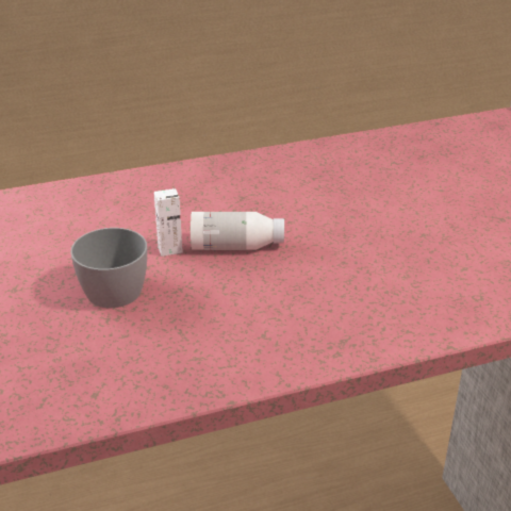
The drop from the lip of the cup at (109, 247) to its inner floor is 2.3 in.
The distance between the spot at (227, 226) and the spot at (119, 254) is 5.2 in.
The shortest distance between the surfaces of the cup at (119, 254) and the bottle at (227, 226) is 2.8 in.
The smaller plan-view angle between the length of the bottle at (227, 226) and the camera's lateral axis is 0°.
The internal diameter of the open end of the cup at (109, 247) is 3.2 in.
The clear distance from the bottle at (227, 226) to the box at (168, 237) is 0.5 in.
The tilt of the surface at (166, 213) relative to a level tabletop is 90°.
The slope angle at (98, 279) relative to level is 85°.
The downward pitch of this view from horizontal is 34°.
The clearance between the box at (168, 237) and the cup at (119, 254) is 1.7 in.
